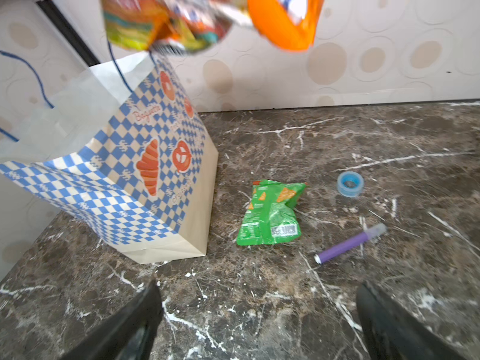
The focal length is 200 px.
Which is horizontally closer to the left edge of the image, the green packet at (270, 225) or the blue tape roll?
The green packet

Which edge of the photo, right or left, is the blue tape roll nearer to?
Right

